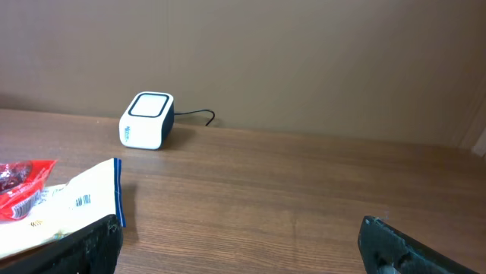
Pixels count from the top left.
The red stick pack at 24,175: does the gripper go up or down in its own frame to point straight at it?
Down

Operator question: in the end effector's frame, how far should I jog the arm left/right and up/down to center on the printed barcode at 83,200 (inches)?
7.6 inches to the left, 4.9 inches down

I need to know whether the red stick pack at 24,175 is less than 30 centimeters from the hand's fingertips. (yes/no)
No

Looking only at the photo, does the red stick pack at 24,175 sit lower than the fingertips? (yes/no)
No

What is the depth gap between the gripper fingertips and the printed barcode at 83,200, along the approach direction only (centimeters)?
16.7 centimeters

